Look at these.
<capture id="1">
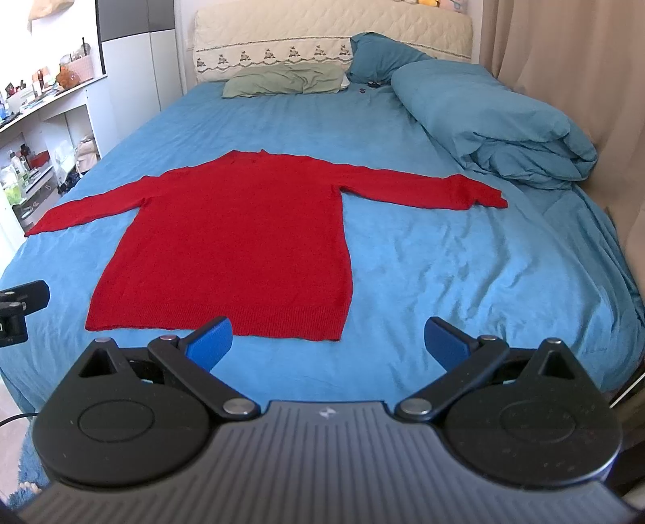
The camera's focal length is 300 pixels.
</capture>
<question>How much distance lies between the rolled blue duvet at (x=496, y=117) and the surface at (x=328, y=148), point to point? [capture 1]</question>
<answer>About 51.1 cm.</answer>
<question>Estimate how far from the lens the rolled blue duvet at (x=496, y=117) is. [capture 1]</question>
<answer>About 70.0 cm.</answer>
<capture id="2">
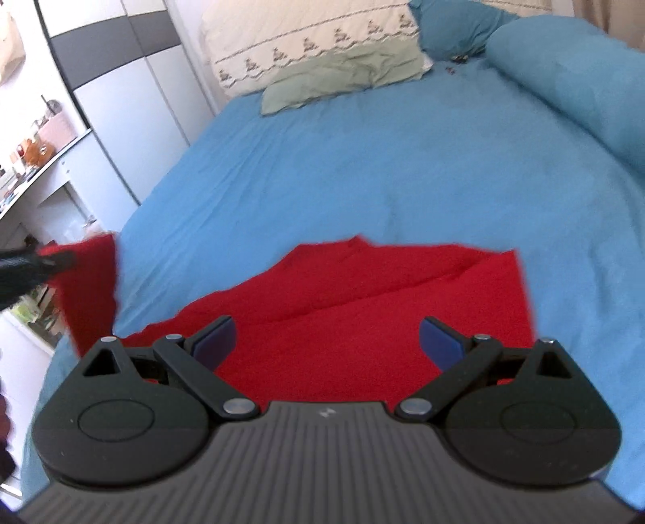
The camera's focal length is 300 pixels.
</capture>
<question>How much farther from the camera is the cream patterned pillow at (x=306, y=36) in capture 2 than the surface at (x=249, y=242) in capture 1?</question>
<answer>51.3 cm.</answer>
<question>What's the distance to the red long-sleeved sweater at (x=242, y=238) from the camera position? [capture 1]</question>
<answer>About 54.3 cm.</answer>
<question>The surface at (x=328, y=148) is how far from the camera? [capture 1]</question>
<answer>About 85.1 cm.</answer>
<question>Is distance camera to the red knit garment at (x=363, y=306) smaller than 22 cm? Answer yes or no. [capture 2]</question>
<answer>No.</answer>
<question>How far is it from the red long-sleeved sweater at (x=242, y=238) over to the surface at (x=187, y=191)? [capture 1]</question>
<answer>About 25.3 cm.</answer>
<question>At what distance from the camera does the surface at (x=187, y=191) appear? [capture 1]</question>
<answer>About 66.2 cm.</answer>
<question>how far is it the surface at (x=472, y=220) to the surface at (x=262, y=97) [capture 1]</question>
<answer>About 117.1 cm.</answer>
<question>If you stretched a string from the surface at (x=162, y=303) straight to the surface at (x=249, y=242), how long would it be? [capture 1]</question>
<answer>About 19.2 cm.</answer>
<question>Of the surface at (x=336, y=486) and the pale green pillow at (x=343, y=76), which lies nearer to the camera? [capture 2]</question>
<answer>The surface at (x=336, y=486).</answer>
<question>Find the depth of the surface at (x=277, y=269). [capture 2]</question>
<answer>About 40.5 cm.</answer>
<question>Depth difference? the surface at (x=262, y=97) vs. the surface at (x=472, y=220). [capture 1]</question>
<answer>About 68.3 cm.</answer>
